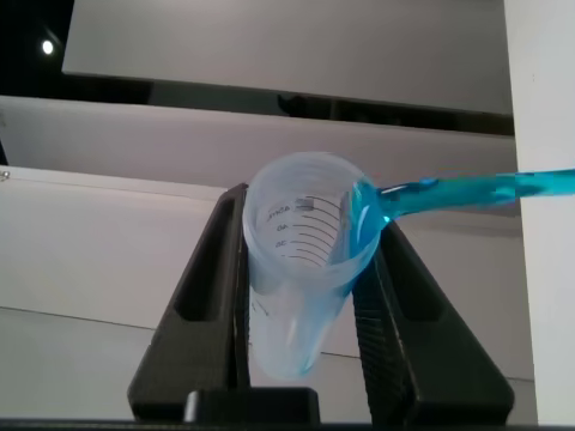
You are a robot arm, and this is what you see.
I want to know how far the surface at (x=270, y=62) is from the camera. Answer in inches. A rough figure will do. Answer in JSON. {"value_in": 55}
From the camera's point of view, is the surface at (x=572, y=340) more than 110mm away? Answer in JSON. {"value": true}
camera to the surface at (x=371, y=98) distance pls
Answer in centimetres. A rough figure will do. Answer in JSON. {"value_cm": 141}
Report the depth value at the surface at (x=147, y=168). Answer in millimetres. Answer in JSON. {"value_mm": 1085}
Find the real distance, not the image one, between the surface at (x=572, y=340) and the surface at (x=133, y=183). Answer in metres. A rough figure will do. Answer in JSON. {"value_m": 0.81}
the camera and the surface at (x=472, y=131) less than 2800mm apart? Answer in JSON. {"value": true}
